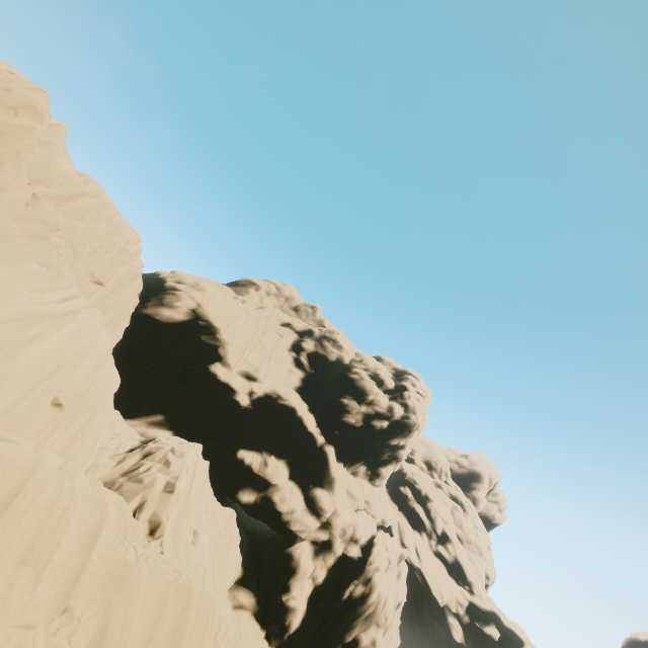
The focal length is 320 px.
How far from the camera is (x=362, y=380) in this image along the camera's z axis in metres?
40.5

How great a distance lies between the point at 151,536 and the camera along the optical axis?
13797mm

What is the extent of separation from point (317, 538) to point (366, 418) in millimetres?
13295

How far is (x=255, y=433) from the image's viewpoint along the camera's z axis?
32.1m

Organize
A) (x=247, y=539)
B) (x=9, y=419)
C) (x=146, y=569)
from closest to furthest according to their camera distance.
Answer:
(x=146, y=569), (x=9, y=419), (x=247, y=539)

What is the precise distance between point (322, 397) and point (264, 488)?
12.3m

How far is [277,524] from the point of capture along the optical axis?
27438 millimetres

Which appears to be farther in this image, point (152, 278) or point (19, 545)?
point (152, 278)

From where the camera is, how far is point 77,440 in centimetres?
1183

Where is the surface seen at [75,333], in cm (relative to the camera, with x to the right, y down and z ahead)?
(-919, 36, 1198)

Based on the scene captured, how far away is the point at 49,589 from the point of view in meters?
5.30

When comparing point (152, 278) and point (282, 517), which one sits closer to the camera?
point (282, 517)

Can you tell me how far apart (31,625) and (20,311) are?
921cm

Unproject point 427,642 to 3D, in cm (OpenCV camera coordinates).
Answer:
(1271, 3901, 3969)

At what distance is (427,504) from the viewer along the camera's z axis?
53094 millimetres

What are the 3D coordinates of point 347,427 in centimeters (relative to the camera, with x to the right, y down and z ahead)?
(264, 1151, 3594)

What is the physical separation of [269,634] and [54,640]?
25.4m

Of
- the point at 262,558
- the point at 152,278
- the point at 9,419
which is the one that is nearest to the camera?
the point at 9,419

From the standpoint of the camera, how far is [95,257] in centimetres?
2255

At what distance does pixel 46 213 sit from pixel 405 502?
189ft

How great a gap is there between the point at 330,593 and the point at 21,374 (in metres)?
28.2

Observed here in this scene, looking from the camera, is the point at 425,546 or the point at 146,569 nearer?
the point at 146,569

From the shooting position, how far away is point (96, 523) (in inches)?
266
